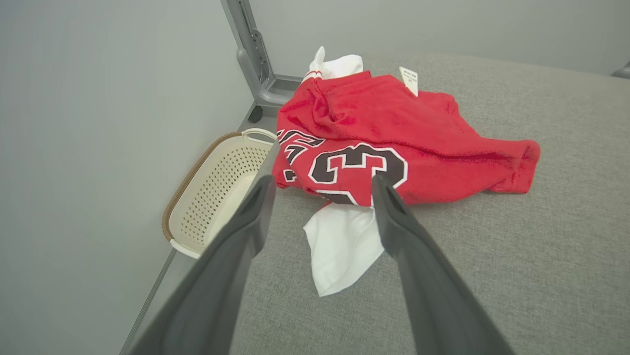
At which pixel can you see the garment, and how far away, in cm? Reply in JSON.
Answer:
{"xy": [393, 123], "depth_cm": 21.3}

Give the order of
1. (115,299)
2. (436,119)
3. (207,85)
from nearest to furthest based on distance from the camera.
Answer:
(436,119)
(115,299)
(207,85)

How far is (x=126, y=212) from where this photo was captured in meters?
0.422

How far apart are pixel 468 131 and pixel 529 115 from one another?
0.086 meters

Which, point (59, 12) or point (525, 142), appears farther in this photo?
point (59, 12)

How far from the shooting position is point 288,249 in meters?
0.232

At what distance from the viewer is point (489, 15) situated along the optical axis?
1.718 ft

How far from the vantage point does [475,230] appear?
0.682 ft

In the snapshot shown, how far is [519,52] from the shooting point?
0.557m

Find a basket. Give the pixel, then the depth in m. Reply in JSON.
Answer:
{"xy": [216, 197], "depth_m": 0.601}

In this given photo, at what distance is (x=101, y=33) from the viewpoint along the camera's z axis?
0.341m

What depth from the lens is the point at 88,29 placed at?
1.059 ft

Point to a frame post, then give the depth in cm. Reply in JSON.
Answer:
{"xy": [251, 59], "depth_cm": 75.0}

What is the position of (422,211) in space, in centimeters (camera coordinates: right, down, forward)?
(10.2, 3.9, 22.5)

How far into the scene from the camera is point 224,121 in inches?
25.82

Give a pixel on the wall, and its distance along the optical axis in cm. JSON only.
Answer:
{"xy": [99, 98], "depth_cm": 35.4}

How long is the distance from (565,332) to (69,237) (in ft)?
1.882

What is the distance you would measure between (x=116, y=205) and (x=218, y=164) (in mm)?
245

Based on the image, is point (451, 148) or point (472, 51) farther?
point (472, 51)

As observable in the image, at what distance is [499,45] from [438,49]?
0.136 meters

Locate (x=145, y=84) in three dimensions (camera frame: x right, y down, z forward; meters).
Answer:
(-0.302, -0.154, 0.423)
